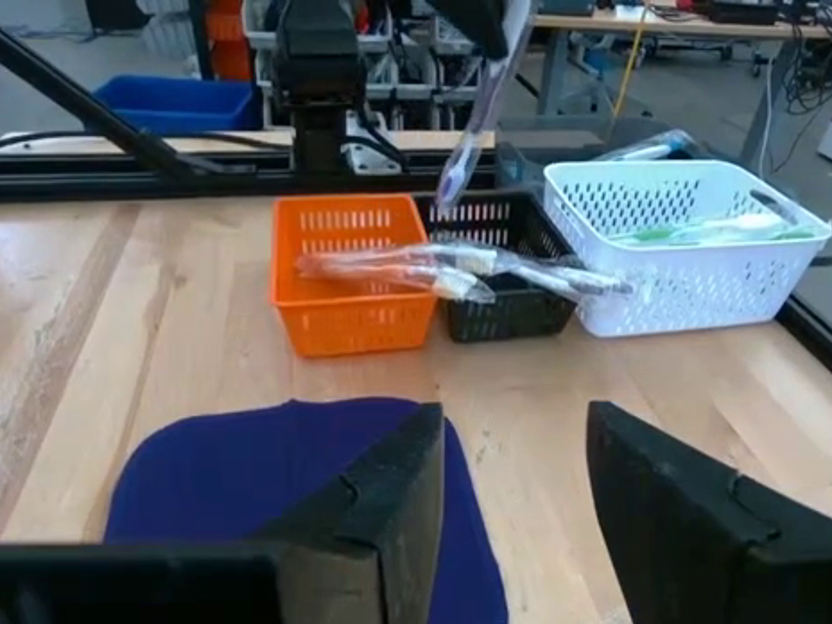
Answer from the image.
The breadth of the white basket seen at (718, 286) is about 184 millimetres.
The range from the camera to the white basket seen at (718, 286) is 430 millimetres.
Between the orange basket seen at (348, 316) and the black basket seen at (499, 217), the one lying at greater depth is the black basket.
